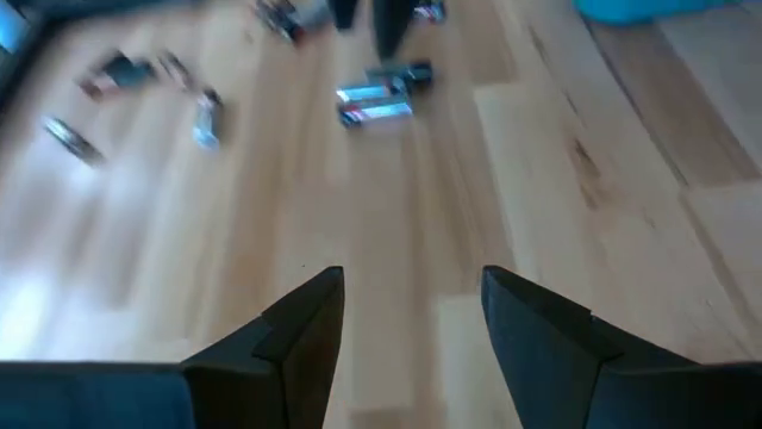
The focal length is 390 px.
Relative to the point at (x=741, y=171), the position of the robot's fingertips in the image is lower.
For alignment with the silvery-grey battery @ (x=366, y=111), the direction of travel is left.
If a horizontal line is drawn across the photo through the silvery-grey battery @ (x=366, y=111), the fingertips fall below it.
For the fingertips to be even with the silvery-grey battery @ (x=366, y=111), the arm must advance 17.2 cm.
